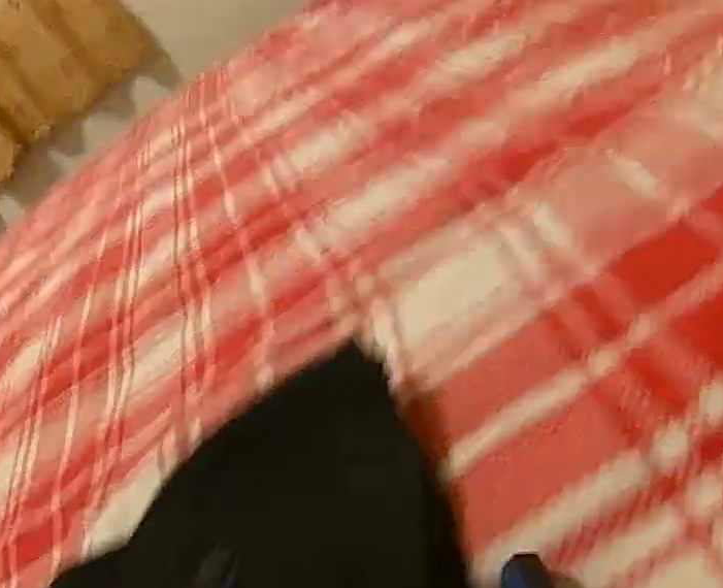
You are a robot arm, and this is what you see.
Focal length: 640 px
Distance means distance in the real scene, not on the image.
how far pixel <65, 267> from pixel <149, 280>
~293mm
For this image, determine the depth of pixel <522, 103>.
~385mm
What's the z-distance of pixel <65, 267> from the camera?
~730mm
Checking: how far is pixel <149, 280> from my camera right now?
~507mm
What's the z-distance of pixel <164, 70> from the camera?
~2073mm
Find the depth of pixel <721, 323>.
~139mm
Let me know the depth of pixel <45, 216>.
~1160mm
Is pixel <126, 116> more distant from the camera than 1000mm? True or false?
true
